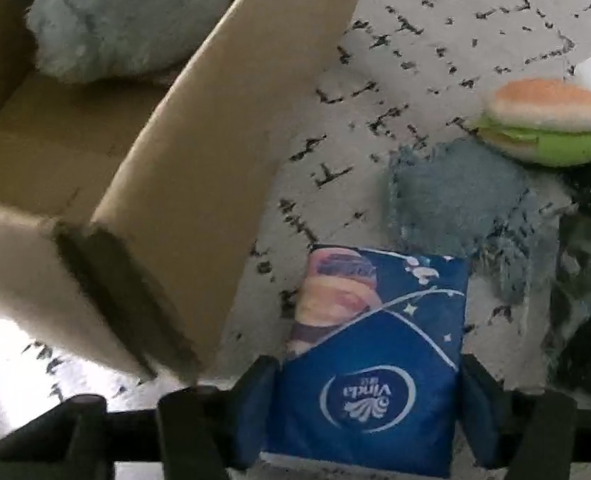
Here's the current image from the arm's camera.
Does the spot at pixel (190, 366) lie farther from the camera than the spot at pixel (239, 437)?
yes

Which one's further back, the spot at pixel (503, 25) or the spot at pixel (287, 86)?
The spot at pixel (503, 25) is deeper.

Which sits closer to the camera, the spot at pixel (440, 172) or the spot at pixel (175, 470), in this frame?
The spot at pixel (175, 470) is the nearer one.

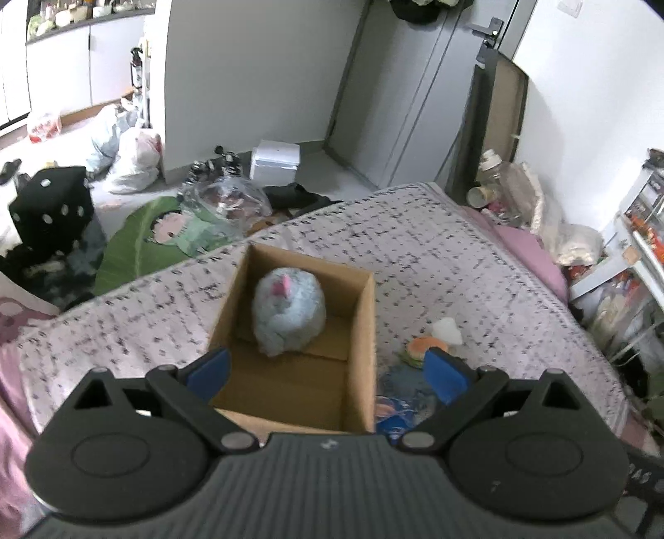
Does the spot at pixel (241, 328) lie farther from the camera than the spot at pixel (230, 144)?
no

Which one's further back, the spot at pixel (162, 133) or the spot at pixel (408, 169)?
The spot at pixel (408, 169) is deeper.

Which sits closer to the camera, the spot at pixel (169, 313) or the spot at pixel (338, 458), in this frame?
The spot at pixel (338, 458) is the nearer one.

